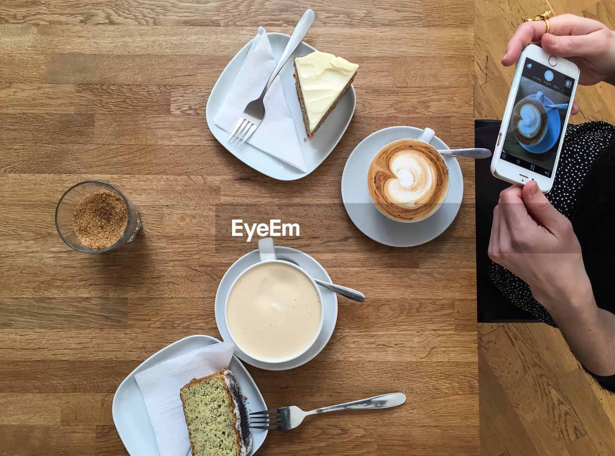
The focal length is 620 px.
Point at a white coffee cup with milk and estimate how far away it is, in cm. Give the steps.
Pixel: (274, 309)
Edge pixels: (267, 237), (278, 362)
Size in the image = √((278 - 267)² + (362 - 237)²) = 125 px
Actual size ≈ 13.5 cm
Depth = focal length × actual size / size in the image = 620 × 13.5 / 125 = 67.0 cm
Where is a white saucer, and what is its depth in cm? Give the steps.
Pixel: (138, 410)
Edge pixels: (113, 415), (251, 377)
Size in the image = √((251 - 113)² + (415 - 377)²) = 143 px
Actual size ≈ 16.2 cm
Depth = focal length × actual size / size in the image = 620 × 16.2 / 143 = 70.2 cm
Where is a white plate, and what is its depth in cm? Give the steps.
Pixel: (290, 94)
Edge pixels: (223, 72), (329, 152)
Size in the image = √((329 - 223)² + (152 - 72)²) = 133 px
Actual size ≈ 15.5 cm
Depth = focal length × actual size / size in the image = 620 × 15.5 / 133 = 72.3 cm
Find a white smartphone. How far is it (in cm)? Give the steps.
Pixel: (535, 119)
Edge pixels: (520, 183), (550, 55)
Size in the image = √((550 - 520)² + (183 - 55)²) = 131 px
Actual size ≈ 14.2 cm
Depth = focal length × actual size / size in the image = 620 × 14.2 / 131 = 67.2 cm
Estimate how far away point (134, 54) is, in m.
0.720
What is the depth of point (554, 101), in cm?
67.3
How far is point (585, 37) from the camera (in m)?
0.671
